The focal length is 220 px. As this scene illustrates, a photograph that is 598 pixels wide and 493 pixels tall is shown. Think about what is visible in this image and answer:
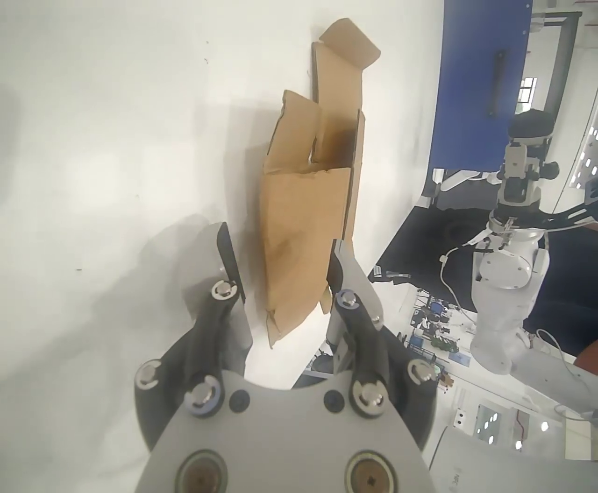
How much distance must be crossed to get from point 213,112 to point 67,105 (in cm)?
5.6

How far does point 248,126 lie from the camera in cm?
12.1

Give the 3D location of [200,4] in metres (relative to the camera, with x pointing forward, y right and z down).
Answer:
(0.087, -0.038, -0.103)

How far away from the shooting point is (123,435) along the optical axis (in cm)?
10.6

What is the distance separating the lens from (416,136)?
1.238 ft

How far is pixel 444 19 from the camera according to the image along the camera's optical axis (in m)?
0.446

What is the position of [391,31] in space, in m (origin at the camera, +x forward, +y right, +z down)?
(0.222, 0.108, -0.230)

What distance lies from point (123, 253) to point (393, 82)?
31.9 centimetres

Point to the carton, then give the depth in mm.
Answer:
(303, 219), 140 mm

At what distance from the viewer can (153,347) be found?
110mm

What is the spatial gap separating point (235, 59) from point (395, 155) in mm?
283

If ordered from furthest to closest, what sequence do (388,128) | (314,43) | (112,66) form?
(388,128), (314,43), (112,66)

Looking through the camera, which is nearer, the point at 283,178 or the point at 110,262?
the point at 110,262

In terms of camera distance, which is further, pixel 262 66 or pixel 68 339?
pixel 262 66

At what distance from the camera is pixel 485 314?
0.471 meters

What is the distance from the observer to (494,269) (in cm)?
37.8

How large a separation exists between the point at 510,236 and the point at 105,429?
1.661 feet

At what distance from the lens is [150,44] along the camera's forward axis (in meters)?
0.078
